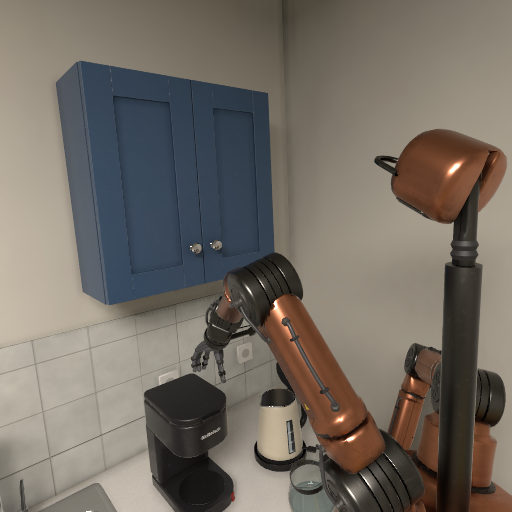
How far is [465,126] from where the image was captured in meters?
1.096

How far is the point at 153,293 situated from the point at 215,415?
1.225 feet

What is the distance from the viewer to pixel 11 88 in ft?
3.231

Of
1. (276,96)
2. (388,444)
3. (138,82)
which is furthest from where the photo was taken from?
(276,96)

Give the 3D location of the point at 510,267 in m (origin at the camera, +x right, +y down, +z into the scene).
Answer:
(0.715, 0.032, 1.061)

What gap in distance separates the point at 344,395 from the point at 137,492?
3.146 feet

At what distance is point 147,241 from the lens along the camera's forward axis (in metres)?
1.043

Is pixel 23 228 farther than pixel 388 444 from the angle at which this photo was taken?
Yes

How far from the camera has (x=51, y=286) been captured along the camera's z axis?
1.093m

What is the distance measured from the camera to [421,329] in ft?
4.234

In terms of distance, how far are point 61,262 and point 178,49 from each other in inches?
31.40

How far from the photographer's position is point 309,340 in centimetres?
54.8

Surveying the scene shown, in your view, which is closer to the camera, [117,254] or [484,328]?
[117,254]

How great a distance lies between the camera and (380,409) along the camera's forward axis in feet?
4.815

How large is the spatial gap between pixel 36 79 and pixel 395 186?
98.8 cm

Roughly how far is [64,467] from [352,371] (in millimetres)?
1071

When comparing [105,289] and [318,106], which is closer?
[105,289]

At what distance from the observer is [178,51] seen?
127.5 cm

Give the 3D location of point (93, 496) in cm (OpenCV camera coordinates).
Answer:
(-49.6, 73.5, 115.3)

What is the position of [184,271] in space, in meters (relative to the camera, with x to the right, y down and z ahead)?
(-0.212, 0.046, 1.119)

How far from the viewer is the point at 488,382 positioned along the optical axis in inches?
29.29

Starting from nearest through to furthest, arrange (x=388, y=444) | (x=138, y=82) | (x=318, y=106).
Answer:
1. (x=388, y=444)
2. (x=138, y=82)
3. (x=318, y=106)

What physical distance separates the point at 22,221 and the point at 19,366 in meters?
0.404
